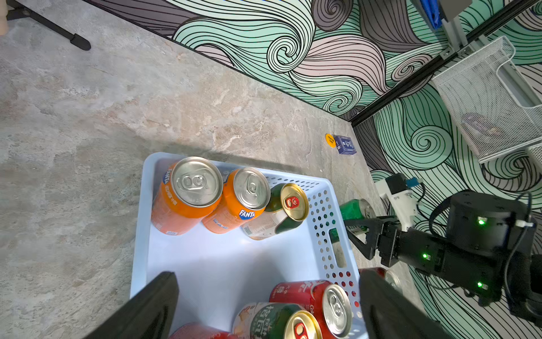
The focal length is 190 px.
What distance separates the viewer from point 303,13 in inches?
18.11

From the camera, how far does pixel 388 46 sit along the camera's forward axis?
58.3cm

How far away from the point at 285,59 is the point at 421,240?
1.706 ft

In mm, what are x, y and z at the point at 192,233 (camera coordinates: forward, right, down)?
(282, -112, 85)

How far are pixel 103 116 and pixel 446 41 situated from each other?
3.038 ft

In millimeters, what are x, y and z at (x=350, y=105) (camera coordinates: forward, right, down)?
(791, 345, -261)

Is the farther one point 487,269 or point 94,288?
point 487,269

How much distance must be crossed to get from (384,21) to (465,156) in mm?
459

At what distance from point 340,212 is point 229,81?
389 mm

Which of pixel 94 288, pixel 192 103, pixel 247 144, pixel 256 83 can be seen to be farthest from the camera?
pixel 256 83

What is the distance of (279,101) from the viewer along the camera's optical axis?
0.571 metres

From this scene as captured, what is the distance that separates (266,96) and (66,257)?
493 mm

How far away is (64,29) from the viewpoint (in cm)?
29.6

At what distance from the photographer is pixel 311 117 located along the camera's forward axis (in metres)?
0.649

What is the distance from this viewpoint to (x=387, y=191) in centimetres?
35.6

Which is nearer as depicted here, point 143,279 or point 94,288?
point 143,279

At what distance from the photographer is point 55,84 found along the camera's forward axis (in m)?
0.260

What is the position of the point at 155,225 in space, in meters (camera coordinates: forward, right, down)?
(0.249, -0.146, 0.065)

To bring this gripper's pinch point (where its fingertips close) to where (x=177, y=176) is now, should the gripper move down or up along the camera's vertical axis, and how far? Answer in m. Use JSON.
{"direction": "up", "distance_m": 0.046}

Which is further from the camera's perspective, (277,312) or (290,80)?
(290,80)

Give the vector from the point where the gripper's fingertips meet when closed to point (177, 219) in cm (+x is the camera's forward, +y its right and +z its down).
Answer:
(11.0, -9.7, -0.3)

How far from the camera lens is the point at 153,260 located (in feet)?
0.799

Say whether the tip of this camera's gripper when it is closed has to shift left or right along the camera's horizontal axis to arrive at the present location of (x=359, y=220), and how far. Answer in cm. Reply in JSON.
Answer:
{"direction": "right", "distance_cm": 17.6}

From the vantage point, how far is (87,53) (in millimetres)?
302

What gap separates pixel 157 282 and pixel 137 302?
0.035 feet

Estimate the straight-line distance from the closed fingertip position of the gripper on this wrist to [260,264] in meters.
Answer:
0.252

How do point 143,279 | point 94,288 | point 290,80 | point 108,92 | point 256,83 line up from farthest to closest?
point 290,80, point 256,83, point 108,92, point 94,288, point 143,279
